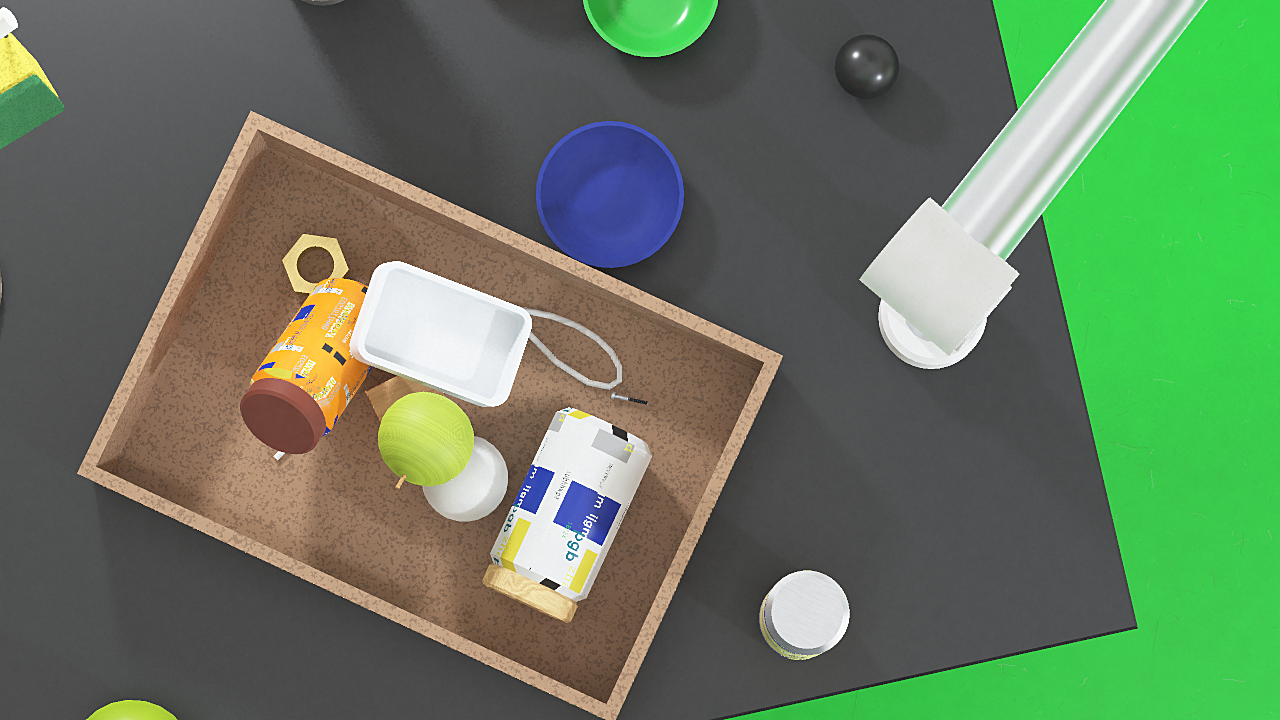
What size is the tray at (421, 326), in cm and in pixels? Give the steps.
True span ≈ 11.1 cm
Edges: (363, 305), (519, 363)
Span in the image = sqrt((519 - 363)^2 + (363 - 305)^2) = 166 px
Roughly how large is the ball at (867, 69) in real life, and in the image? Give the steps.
True span ≈ 4.2 cm
Edges: (867, 34), (867, 98)
Span in the image = 98 - 34 = 64 px
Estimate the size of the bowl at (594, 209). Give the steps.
True span ≈ 9.7 cm
Edges: (558, 246), (661, 143)
Span in the image = sqrt((661 - 558)^2 + (246 - 143)^2) = 146 px
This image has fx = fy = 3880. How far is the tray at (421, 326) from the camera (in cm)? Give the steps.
Depth = focal length * true span / span in the image = 3880 * 11.1 / 166 = 259.4 cm
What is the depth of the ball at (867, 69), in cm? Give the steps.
Depth = focal length * true span / span in the image = 3880 * 4.2 / 64 = 254.6 cm
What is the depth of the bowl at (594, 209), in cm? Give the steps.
Depth = focal length * true span / span in the image = 3880 * 9.7 / 146 = 257.8 cm
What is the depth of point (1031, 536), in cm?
256.4
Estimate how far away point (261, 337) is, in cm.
257.3
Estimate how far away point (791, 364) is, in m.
2.575
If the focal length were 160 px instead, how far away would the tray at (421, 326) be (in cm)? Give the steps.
Depth = focal length * true span / span in the image = 160 * 11.1 / 166 = 10.7 cm
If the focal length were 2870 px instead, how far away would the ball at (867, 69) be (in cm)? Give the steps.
Depth = focal length * true span / span in the image = 2870 * 4.2 / 64 = 188.3 cm
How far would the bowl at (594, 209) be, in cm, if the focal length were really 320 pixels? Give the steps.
Depth = focal length * true span / span in the image = 320 * 9.7 / 146 = 21.3 cm
